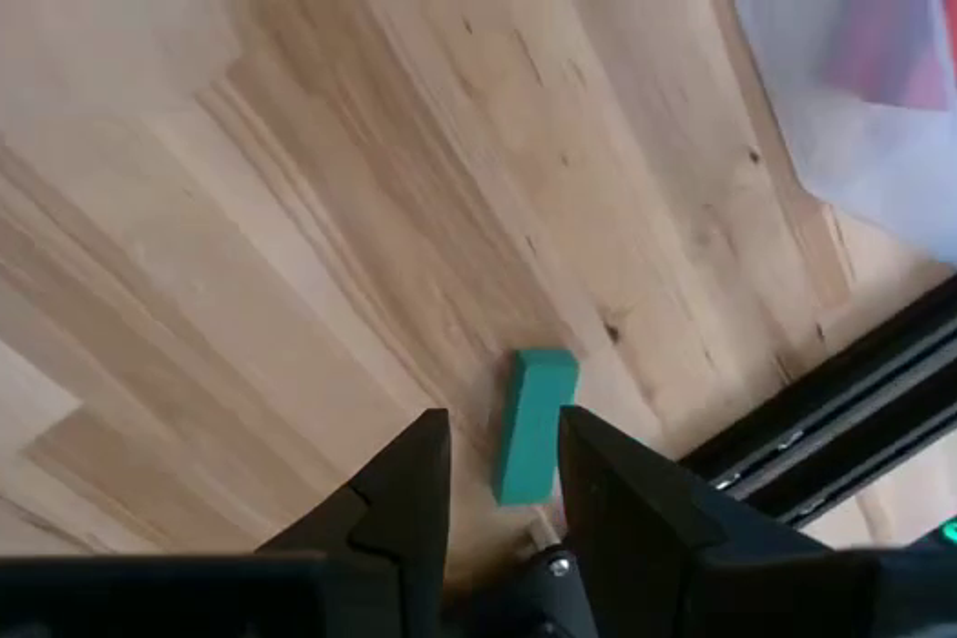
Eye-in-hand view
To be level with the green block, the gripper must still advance 4.9 inches.
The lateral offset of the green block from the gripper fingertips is 1.1 inches right.
